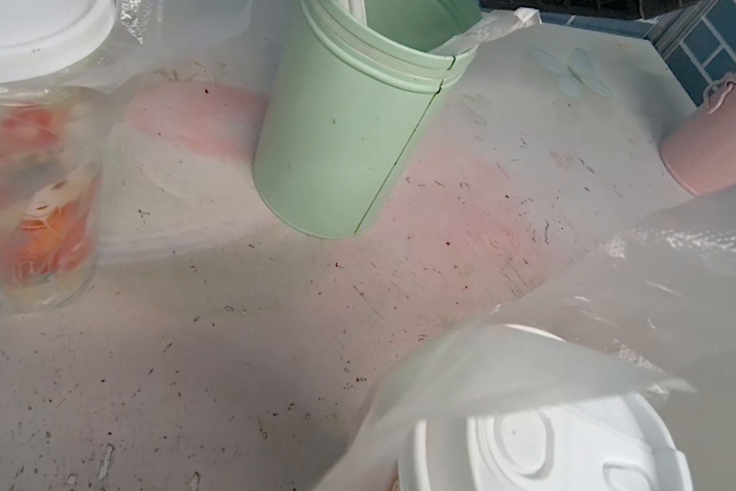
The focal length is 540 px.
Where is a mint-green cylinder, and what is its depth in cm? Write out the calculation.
Pixel: (360, 88)
Endpoints: (280, 66), (437, 107)
Apparent size = sqrt((437 - 280)^2 + (107 - 66)^2) = 162 px
Real size ≈ 9.7 cm
Depth = focal length * real size / apparent size = 540 * 9.7 / 162 = 32.3 cm
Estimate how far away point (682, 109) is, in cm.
71.8
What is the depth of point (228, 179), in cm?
38.7
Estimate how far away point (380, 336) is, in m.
0.367
